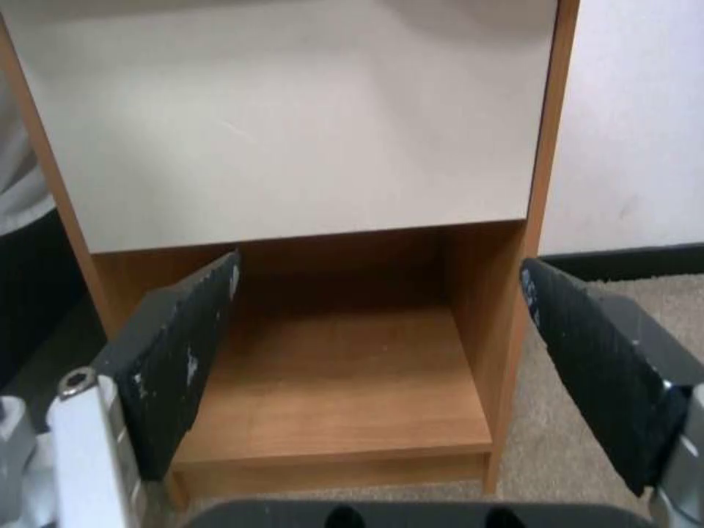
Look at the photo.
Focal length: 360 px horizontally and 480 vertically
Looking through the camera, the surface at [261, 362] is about 48.9 cm away.
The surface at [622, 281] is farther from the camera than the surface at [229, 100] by 41.9 cm.
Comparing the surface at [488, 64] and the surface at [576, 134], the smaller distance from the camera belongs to the surface at [488, 64].
